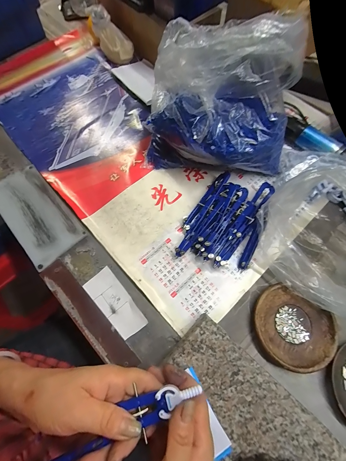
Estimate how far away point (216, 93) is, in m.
0.280
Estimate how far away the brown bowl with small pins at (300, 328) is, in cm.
30.4
